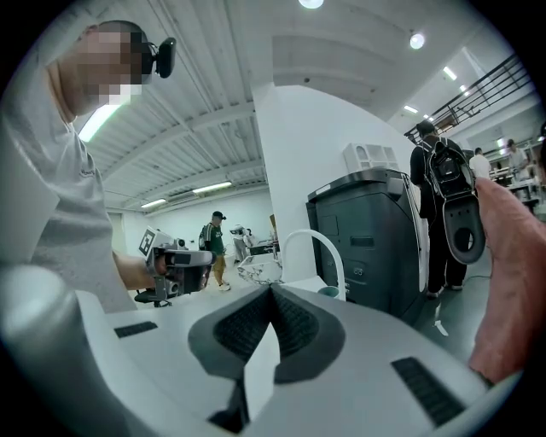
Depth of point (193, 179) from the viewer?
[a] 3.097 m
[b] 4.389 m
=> [a]
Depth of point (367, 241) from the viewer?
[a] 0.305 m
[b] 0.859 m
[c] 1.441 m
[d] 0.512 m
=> [d]
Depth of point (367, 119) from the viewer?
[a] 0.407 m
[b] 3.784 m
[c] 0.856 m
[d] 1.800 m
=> [d]
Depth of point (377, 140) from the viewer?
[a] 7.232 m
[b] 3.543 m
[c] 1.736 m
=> [c]
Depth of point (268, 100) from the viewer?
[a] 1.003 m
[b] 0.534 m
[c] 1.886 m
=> [a]
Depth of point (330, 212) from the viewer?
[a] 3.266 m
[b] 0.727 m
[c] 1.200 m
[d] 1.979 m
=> [b]
